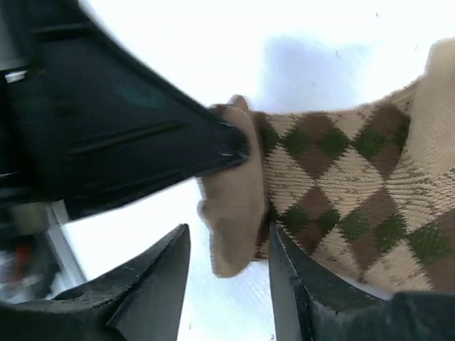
left or right the fabric at (391, 189): right
